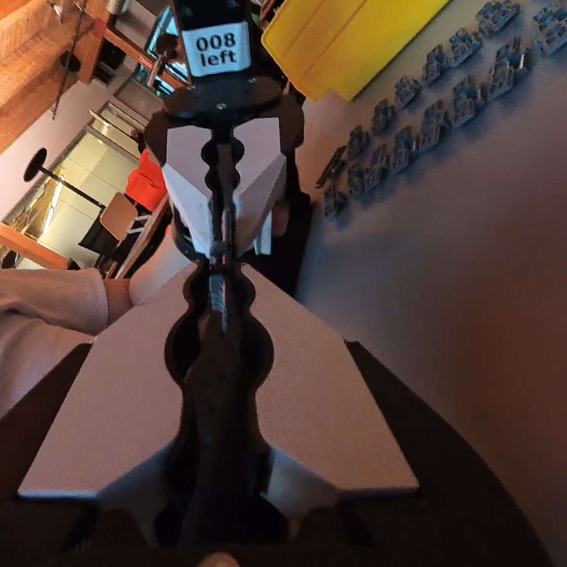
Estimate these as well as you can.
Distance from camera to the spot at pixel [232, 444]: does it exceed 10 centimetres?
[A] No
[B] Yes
B
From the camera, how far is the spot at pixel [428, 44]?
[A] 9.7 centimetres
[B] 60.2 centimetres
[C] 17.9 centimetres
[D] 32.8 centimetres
D
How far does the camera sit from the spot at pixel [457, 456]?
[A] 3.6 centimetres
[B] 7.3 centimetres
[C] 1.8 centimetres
B
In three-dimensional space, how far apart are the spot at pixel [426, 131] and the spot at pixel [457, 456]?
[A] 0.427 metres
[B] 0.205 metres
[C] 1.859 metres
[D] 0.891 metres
B
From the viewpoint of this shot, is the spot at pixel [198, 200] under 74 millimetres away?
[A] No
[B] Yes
A
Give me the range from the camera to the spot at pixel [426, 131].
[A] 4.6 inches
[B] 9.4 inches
B
